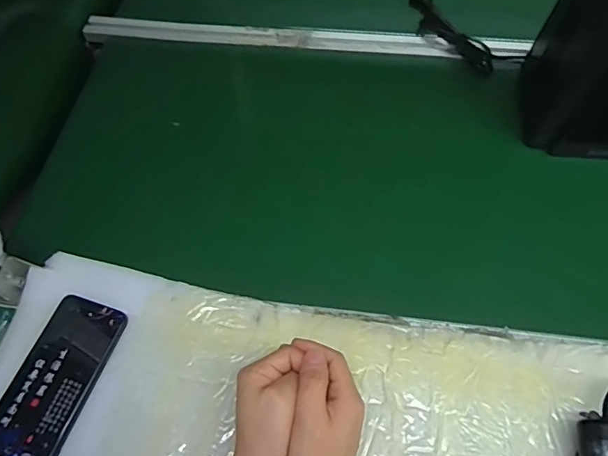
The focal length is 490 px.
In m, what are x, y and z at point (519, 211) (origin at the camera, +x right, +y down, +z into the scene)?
(0.336, -0.027, 0.771)

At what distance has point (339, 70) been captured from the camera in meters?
0.76

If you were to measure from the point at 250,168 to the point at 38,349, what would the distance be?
407 mm

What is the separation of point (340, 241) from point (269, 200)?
0.14 m

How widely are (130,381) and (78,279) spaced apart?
130 millimetres

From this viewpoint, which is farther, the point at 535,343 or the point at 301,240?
the point at 301,240

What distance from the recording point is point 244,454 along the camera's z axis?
1.291 feet

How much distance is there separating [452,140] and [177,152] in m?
0.43

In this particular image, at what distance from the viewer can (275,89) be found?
753 mm

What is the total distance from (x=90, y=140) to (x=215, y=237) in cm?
24.3

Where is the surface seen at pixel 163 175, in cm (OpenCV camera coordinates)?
(-21.0, -8.0, 73.6)

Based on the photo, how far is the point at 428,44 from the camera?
74.1 cm

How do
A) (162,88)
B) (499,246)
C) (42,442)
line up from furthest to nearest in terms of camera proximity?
(499,246)
(162,88)
(42,442)

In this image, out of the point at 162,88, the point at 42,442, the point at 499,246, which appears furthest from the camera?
the point at 499,246

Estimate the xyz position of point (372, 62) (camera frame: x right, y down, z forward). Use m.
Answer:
(0.105, -0.256, 0.750)

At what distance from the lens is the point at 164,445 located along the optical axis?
0.47 meters

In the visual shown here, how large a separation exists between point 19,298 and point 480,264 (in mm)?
646

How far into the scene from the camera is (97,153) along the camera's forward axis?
668mm

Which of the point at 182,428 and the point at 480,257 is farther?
the point at 480,257

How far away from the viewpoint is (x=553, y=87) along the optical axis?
562 mm

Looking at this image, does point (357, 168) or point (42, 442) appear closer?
point (42, 442)

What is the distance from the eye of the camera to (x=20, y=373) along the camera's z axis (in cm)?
49.1

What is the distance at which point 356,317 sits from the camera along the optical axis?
1.733 feet
